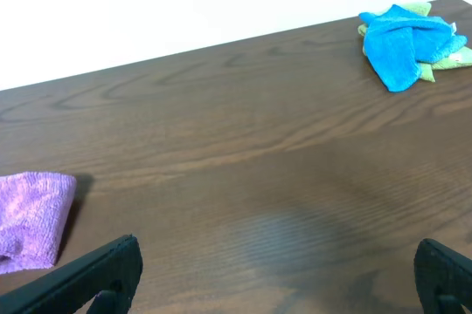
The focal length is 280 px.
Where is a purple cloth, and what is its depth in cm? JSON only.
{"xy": [35, 193], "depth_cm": 33.0}
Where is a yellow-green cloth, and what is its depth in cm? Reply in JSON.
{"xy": [464, 58], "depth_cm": 47.6}
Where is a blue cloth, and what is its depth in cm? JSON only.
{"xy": [410, 37], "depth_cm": 45.8}
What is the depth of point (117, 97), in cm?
52.4
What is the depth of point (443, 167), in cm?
34.8
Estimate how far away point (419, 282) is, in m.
0.090
